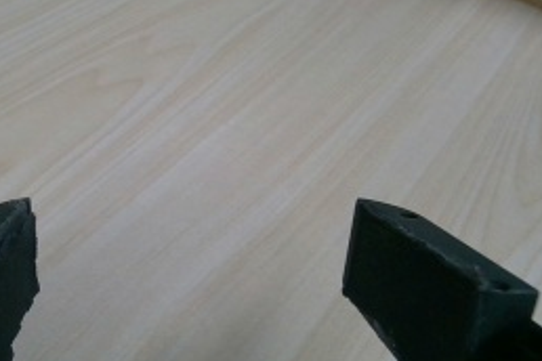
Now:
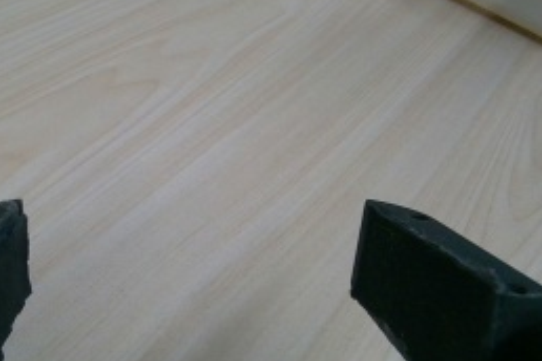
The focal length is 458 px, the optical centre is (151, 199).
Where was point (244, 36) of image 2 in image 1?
[232, 26]
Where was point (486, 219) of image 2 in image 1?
[490, 206]
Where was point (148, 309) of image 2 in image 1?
[130, 319]
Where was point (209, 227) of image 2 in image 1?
[194, 230]
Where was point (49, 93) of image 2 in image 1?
[30, 98]
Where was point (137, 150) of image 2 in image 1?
[120, 152]
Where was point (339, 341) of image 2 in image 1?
[331, 344]
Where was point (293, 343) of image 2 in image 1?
[282, 348]
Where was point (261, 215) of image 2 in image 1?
[249, 214]
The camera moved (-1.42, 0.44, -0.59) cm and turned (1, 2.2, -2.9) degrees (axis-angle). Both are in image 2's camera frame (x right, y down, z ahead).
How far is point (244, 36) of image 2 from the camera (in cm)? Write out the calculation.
Match in image 1: (232, 26)
Lens distortion: small
Without the rotation = (232, 26) rotated by (-1, -2.2, 2.9) degrees = (222, 40)
Disparity in x = 222 - 244 = -22 px
Pixels from centre = 222 - 151 = 71 px
Depth = (focal length × move right - pixels from centre × move ahead) / disparity = (458 × (-1.42) - 71 × (-0.59)) / (-22) = (-650.36 - (-41.89)) / (-22) = -608.47 / (-22) = 27.7 cm
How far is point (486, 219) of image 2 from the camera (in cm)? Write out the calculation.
Match in image 1: (490, 206)
Lens distortion: small
Without the rotation = (490, 206) rotated by (-1, -2.2, 2.9) degrees = (463, 230)
Disparity in x = 463 - 486 = -23 px
Pixels from centre = 463 - 151 = 312 px
Depth = (focal length × move right - pixels from centre × move ahead) / disparity = (458 × (-1.42) - 312 × (-0.59)) / (-23) = (-650.36 - (-184.08)) / (-23) = -466.28 / (-23) = 20.3 cm
